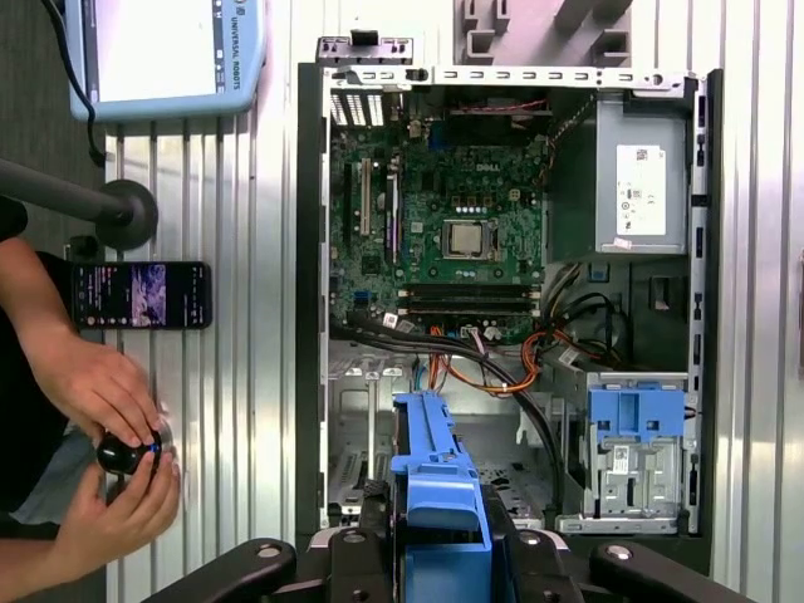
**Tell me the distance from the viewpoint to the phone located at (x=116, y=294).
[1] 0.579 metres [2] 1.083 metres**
1

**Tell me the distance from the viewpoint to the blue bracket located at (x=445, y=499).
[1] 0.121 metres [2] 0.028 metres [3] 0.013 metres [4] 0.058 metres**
1

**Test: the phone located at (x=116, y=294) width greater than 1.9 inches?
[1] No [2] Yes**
2

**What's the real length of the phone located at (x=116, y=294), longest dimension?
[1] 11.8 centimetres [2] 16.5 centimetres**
2

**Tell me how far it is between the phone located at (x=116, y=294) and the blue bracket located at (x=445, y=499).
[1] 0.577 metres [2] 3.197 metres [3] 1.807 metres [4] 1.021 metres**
1

